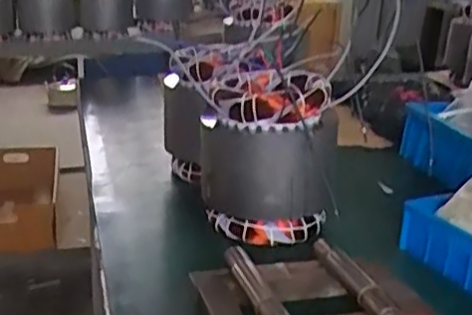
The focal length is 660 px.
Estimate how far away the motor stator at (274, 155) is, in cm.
80.3
